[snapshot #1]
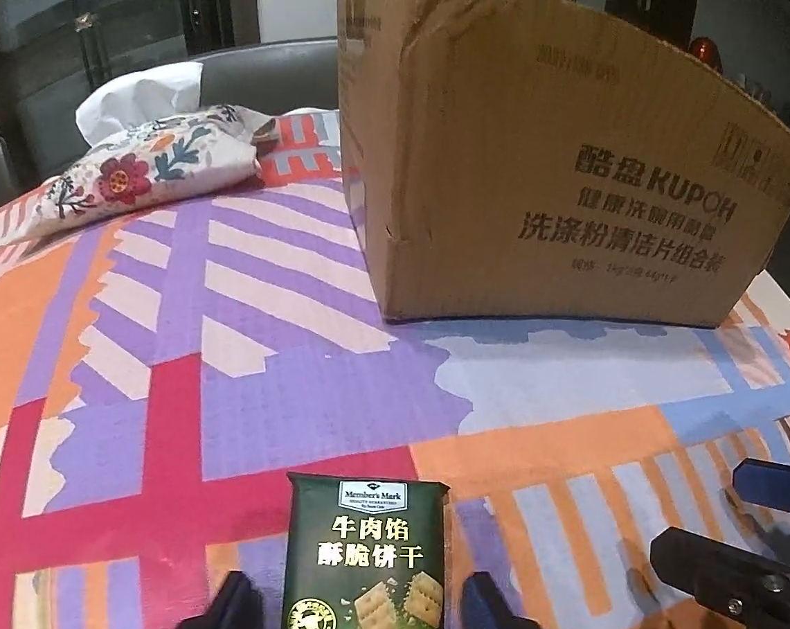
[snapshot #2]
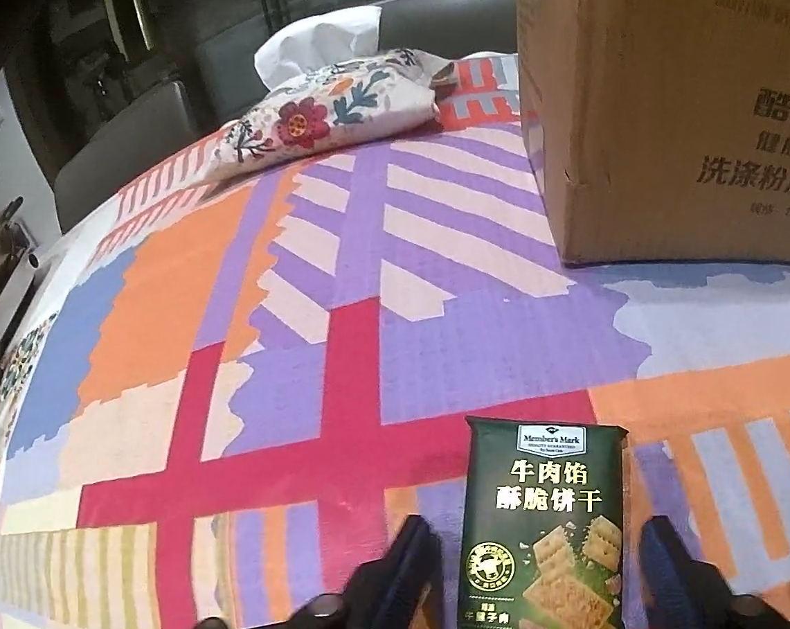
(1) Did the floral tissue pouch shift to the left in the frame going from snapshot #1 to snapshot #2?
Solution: No
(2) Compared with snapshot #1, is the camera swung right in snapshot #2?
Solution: No
